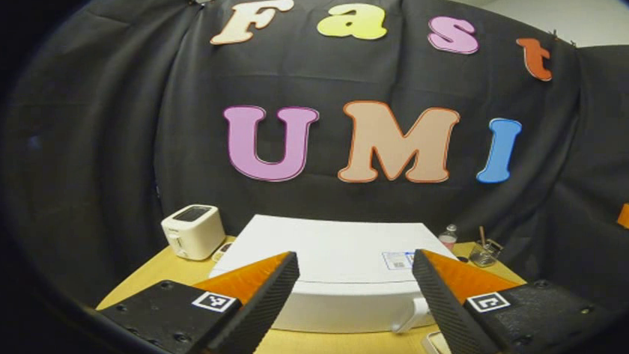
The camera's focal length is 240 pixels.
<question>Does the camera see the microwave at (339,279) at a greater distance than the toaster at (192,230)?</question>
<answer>Nope.</answer>
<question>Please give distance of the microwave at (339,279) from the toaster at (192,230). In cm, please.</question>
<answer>44.9</answer>
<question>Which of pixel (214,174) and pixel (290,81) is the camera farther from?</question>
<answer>pixel (214,174)</answer>
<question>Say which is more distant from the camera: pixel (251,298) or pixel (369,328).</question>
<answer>pixel (369,328)</answer>
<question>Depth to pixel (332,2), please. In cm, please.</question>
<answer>54.9</answer>
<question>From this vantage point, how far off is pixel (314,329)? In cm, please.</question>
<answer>34.6</answer>
